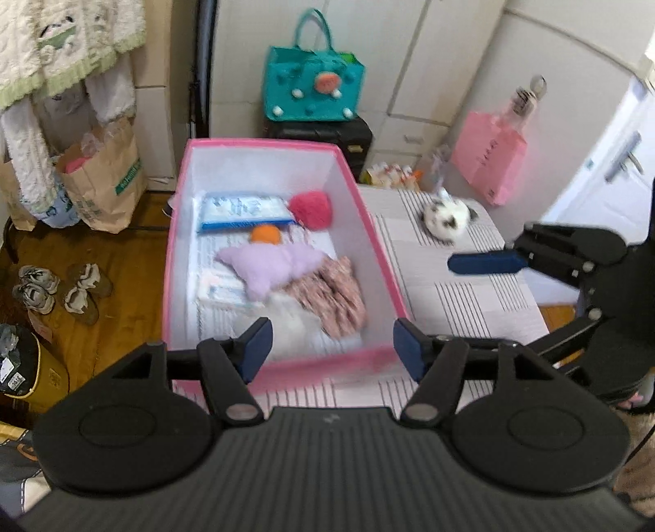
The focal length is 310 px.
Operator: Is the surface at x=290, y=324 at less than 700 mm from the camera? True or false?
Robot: true
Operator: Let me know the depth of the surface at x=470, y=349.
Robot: 97 mm
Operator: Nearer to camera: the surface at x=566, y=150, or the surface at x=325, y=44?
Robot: the surface at x=566, y=150
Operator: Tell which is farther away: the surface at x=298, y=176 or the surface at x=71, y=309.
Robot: the surface at x=71, y=309
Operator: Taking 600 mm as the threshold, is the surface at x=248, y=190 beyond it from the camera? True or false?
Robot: false
